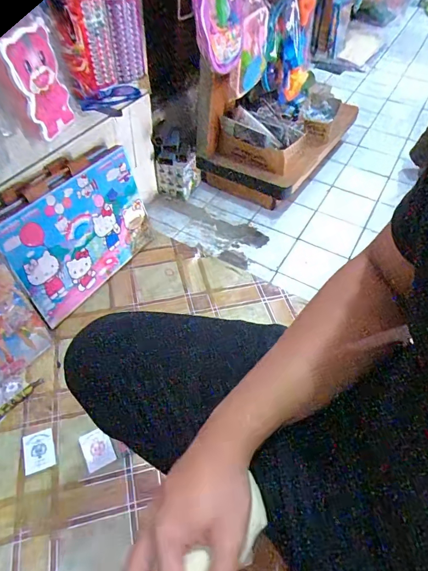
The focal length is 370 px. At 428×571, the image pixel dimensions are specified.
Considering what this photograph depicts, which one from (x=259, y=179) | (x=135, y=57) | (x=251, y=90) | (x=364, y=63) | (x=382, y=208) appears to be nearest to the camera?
(x=135, y=57)

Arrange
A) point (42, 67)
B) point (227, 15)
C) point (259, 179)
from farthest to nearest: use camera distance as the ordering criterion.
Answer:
point (259, 179), point (227, 15), point (42, 67)

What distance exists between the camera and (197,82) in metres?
1.302

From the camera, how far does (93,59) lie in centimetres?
77.4

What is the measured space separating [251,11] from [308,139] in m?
0.517

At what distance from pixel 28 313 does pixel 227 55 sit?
865mm

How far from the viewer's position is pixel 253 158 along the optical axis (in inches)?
53.22

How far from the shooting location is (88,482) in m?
0.857

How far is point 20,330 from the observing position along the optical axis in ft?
3.169

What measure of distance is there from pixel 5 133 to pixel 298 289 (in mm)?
911

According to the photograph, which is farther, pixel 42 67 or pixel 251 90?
pixel 251 90

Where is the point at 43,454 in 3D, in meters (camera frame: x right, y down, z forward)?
(-0.398, 0.395, 0.881)

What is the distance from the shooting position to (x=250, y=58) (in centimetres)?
113.6

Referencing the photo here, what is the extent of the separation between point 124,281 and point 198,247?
0.303m

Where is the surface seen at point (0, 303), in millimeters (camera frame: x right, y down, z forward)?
(-512, 44, 900)

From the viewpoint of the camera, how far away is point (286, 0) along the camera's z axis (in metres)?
1.116

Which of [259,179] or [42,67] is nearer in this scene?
[42,67]

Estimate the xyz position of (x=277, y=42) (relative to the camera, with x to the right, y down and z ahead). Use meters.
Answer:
(0.205, -0.787, 1.202)

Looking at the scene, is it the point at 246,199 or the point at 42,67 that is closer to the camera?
the point at 42,67

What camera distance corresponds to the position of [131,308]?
1.185 metres

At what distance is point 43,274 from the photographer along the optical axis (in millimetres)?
1038

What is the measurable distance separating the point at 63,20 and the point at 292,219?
1026 mm

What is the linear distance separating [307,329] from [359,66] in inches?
102.71
